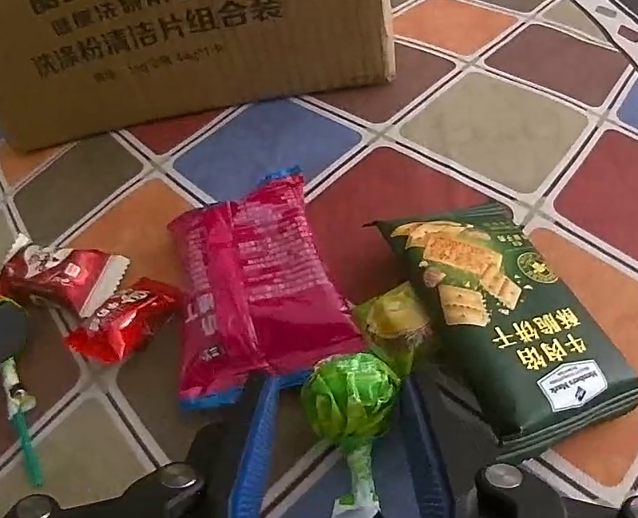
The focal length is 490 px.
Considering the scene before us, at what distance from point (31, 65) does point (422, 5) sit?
0.792 ft

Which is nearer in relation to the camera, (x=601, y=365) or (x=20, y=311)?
(x=601, y=365)

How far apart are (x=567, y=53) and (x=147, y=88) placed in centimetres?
22.6

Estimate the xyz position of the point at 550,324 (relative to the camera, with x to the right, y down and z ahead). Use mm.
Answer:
(61, 18, 120)

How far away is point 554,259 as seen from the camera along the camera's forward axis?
0.15 metres

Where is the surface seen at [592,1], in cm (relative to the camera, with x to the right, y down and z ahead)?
(18.9, -18.0, 27.1)

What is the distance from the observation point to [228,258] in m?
0.15

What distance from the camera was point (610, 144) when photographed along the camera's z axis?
182 millimetres

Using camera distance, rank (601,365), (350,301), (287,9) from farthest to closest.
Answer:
(287,9) > (350,301) > (601,365)

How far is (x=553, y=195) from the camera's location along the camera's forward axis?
171mm

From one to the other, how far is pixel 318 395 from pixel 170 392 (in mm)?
59

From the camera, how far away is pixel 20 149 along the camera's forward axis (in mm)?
259

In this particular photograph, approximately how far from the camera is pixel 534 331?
118 millimetres

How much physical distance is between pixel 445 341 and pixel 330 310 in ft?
0.12

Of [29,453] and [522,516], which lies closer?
[522,516]

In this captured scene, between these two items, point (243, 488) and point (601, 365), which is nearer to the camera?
point (243, 488)

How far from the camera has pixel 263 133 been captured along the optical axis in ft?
0.74

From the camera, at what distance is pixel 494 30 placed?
25.6 cm

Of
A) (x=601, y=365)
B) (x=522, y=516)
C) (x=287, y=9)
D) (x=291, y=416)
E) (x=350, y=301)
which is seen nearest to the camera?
(x=522, y=516)

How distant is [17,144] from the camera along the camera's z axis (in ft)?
0.83

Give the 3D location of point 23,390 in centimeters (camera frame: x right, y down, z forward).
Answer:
(-10.8, 4.8, 15.2)

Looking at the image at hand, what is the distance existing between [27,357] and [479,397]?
16.3 cm

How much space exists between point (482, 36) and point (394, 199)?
0.471 feet
